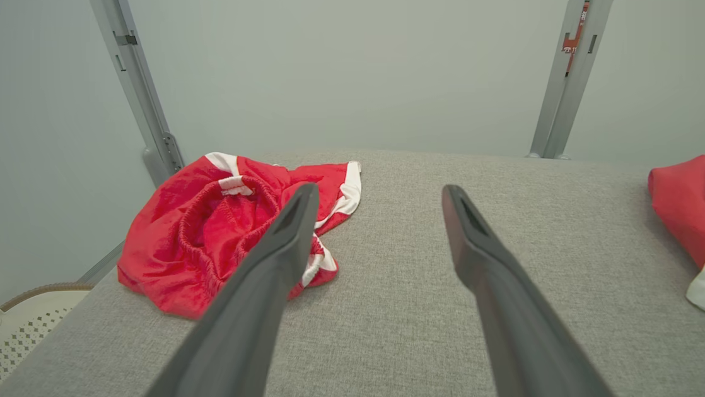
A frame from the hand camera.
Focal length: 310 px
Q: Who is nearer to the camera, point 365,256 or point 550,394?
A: point 550,394
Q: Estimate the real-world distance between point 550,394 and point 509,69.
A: 689 mm
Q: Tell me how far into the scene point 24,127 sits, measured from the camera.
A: 502 mm
